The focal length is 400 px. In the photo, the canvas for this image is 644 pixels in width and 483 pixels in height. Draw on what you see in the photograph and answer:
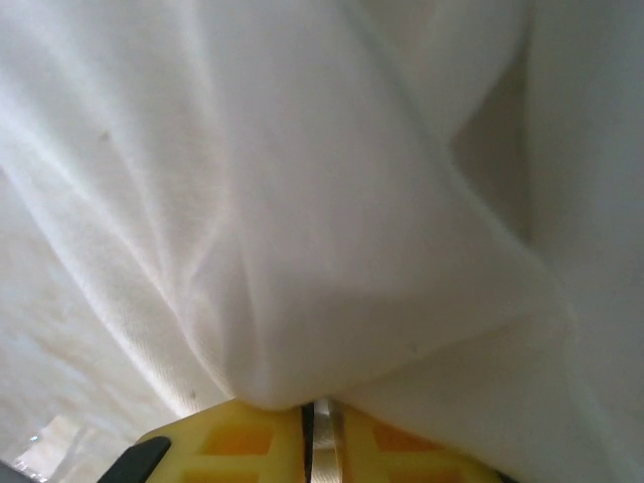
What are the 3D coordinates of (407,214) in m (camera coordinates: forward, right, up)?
(0.070, 0.015, 0.006)

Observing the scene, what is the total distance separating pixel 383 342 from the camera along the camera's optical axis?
0.262 feet

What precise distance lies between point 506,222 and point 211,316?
67 millimetres

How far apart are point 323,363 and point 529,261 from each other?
0.151 ft

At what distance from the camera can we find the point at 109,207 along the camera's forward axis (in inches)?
3.87

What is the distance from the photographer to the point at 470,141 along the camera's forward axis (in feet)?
0.214

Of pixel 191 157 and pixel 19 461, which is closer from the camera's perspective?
pixel 191 157

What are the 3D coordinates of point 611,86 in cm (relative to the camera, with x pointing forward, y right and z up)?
(4.9, 3.7, 2.0)

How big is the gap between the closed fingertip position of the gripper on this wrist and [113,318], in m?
0.063

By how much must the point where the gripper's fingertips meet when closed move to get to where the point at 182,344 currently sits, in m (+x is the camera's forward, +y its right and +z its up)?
(0.016, -0.039, 0.008)

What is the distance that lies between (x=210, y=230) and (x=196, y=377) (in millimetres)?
45

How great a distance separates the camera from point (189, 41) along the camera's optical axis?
7.3 cm

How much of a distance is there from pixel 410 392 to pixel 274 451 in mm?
31

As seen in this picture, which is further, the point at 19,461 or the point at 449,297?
the point at 19,461

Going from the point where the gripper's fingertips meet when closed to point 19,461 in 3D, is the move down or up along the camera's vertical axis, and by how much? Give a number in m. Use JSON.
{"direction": "down", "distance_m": 0.081}

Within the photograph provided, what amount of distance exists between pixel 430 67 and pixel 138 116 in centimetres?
6.0

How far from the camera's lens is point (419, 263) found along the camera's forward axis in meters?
0.072

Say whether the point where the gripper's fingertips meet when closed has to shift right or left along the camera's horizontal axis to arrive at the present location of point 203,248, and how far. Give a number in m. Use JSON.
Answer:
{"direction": "left", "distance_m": 0.028}

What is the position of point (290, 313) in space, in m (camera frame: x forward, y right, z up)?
(0.086, -0.007, -0.015)

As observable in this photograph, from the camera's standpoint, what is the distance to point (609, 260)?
0.060 metres

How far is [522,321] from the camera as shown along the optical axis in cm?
7.0

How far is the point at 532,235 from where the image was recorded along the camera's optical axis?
67mm

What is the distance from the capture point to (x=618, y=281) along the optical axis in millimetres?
61

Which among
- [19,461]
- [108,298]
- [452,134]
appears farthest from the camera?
[19,461]

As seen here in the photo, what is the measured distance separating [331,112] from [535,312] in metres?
0.050

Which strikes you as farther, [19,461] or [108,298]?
[19,461]

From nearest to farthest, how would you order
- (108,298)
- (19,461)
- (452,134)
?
(452,134) → (108,298) → (19,461)
